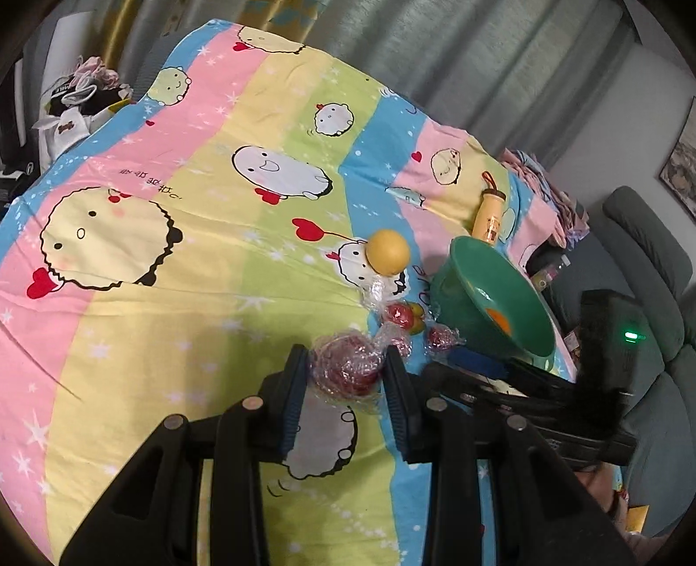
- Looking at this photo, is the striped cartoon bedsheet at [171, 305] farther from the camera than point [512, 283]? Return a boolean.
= false
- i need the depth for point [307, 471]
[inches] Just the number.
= 5.5
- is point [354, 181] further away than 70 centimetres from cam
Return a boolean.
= false
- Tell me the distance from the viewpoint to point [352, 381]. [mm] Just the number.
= 104
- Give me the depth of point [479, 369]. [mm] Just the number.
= 210
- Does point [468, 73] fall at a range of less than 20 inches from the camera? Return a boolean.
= false
